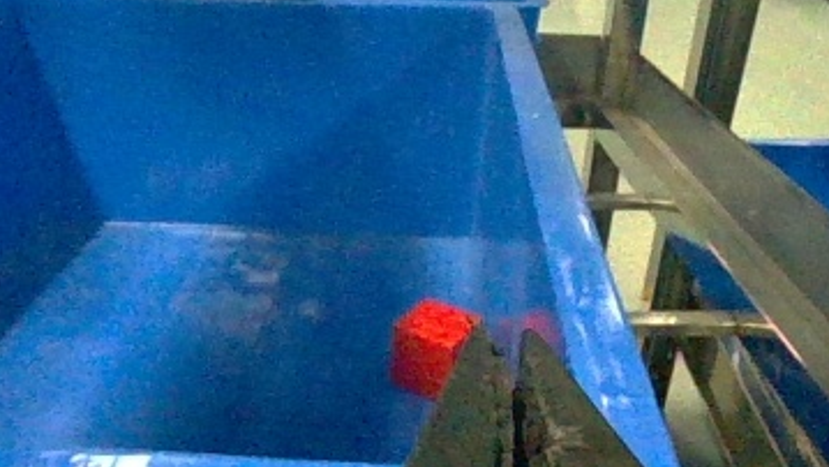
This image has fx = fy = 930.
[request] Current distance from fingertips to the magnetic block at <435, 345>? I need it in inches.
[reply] approximately 15.0 in
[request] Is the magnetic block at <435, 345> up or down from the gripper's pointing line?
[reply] down
